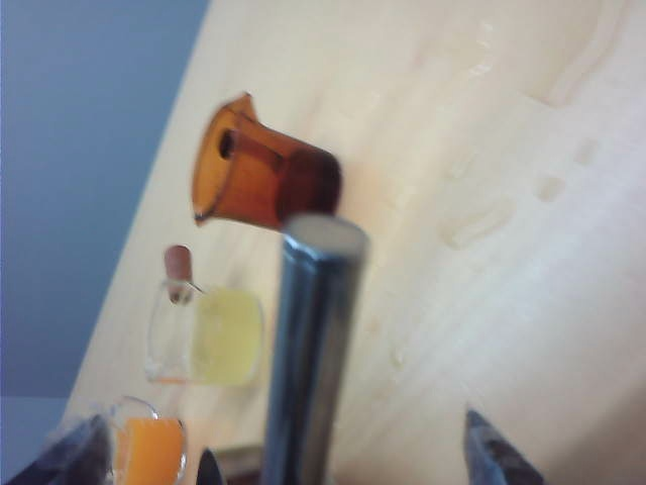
Point 296,131 lies at roughly 298 mm from the camera.
Between point 72,370 and point 266,237, the greater distance from the camera belongs to point 72,370.
In camera coordinates, point 616,161 has a depth of 127 mm.
